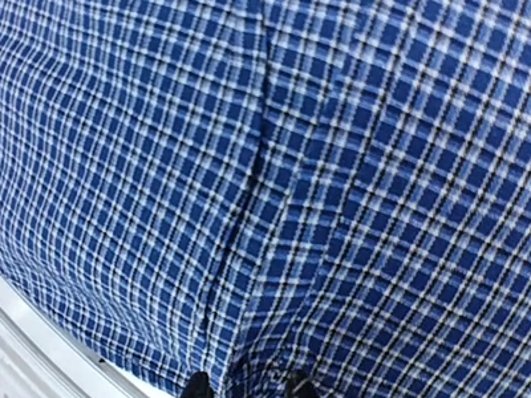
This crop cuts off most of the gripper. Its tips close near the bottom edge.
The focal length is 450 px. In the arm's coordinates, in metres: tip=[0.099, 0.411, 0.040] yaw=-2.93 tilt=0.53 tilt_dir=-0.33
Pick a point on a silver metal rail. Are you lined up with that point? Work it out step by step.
Silver metal rail: at (13, 346)
Spot straight below the gripper: (279, 346)
Gap right in the picture ≈ -0.139 m
Gap up in the picture ≈ -0.052 m
Picture right, in the arm's axes = (cos(yaw), sin(yaw)) = (cos(-2.93), sin(-2.93)) = (-0.978, -0.210)
Picture up, in the arm's axes = (-sin(yaw), cos(yaw)) = (0.210, -0.978)
Move = gap right × picture right + gap up × picture up = -0.139 × (-0.978, -0.210) + (-0.052) × (0.210, -0.978) = (0.125, 0.080) m
New position = tip + move = (0.099, 0.411) + (0.125, 0.080) = (0.224, 0.491) m
Distance to move = √(0.125² + 0.080²) = 0.148 m
Lined up (within 0.02 m)? 0.148 ≥ 0.02, so no
